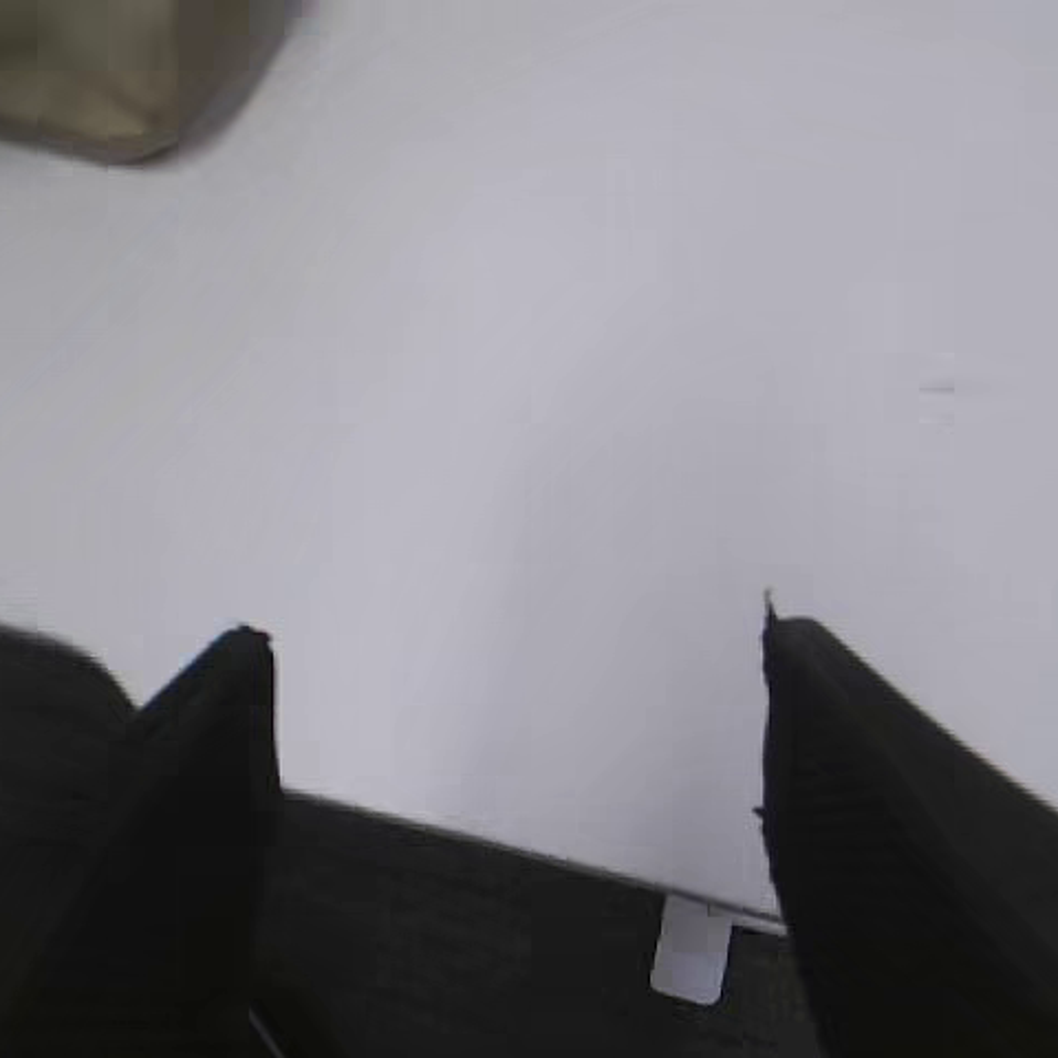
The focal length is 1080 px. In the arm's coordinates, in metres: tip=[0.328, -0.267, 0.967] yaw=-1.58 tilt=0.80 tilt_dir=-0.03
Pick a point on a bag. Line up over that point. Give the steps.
Bag: at (102, 78)
Going straight down, the gripper lands at: (500, 839)
Error right in the image: about -0.141 m
Error up in the image: about 0.261 m
Image right, in the arm's axes = (cos(yaw), sin(yaw)) = (cos(-1.58), sin(-1.58)) = (-0.009, -1.000)
Image up, in the arm's axes = (-sin(yaw), cos(yaw)) = (1.000, -0.009)
Move = error right * image right + error up * image up = -0.141 * (-0.009, -1.000) + 0.261 * (1.000, -0.009) = (0.262, 0.139) m
New position = tip + move = (0.328, -0.267) + (0.262, 0.139) = (0.590, -0.128) m
Length of the move = sqrt(0.262^2 + 0.139^2) = 0.297 m
Lined up before the move (within 0.02 m)? 0.297 >= 0.02, so no
